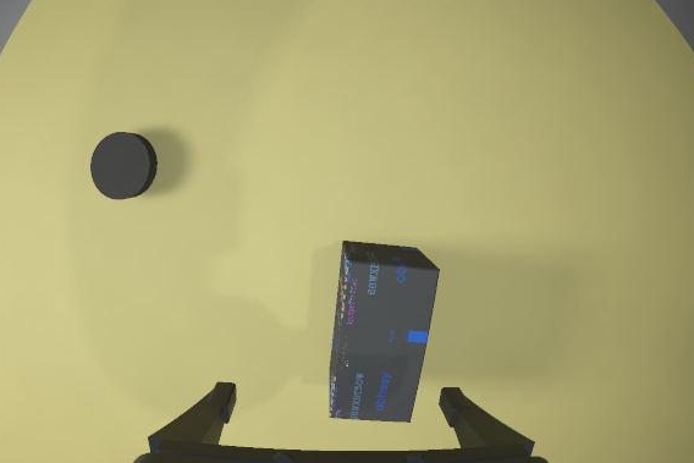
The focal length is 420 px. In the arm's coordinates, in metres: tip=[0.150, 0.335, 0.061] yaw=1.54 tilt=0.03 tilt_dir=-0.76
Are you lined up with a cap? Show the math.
Cap: pixel (124, 165)
Spot straight below the gripper: (337, 348)
Offset right in the image ≈ -0.120 m
Offset up in the image ≈ 0.084 m
Image right, in the arm's axes = (cos(yaw), sin(yaw)) = (cos(1.54), sin(1.54)) = (0.031, 1.000)
Image up, in the arm's axes = (-sin(yaw), cos(yaw)) = (-1.000, 0.031)
Move = offset right · image right + offset up · image up = -0.120 · (0.031, 1.000) + 0.084 · (-1.000, 0.031) = (-0.088, -0.117) m
Target = tip + move = (0.150, 0.335) + (-0.088, -0.117) = (0.062, 0.218) m
Length of the move = √((-0.088)² + (-0.117)²) = 0.146 m
Lined up (within 0.02 m)? 0.146 ≥ 0.02, so no
